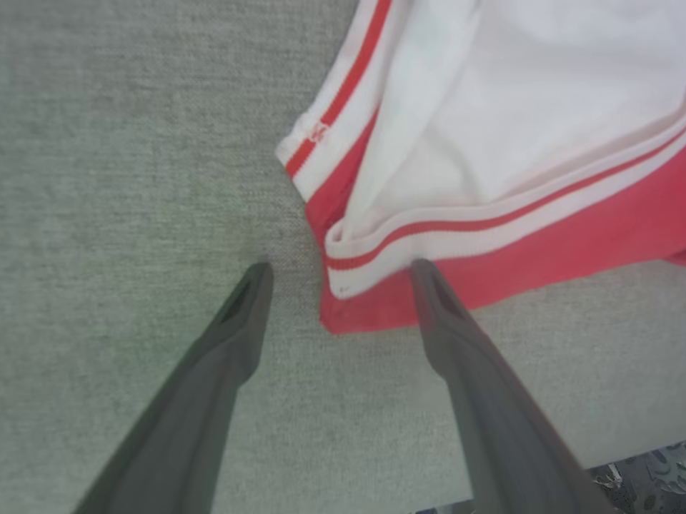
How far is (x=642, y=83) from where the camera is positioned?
0.370 feet

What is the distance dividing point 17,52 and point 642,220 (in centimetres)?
20.8

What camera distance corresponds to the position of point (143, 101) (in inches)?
3.69

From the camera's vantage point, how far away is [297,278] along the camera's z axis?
0.111 metres

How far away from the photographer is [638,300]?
0.141 meters

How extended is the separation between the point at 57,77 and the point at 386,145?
88mm

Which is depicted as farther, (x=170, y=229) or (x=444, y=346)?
(x=170, y=229)

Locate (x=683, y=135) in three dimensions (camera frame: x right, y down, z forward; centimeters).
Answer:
(12.9, -4.6, 12.1)

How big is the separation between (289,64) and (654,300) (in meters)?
0.173

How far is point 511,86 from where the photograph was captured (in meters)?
0.106

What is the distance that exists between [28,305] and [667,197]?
22.0 cm

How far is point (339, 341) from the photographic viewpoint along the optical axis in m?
0.120

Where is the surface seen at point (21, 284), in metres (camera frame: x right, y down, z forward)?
(-0.088, 0.008, 0.098)

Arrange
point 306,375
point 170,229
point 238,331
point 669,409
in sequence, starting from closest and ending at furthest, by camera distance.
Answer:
point 238,331 → point 170,229 → point 306,375 → point 669,409

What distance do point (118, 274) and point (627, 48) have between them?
17.6 centimetres

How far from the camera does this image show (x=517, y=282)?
126 millimetres

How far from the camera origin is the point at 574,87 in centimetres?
10.9

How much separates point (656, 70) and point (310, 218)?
0.132m

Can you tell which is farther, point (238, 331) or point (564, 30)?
point (564, 30)

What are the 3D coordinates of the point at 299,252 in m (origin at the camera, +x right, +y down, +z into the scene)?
(-0.013, -0.002, 0.109)

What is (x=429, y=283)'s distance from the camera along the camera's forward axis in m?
0.094

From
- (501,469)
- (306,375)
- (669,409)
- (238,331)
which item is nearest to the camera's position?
(501,469)

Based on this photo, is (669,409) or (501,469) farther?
(669,409)
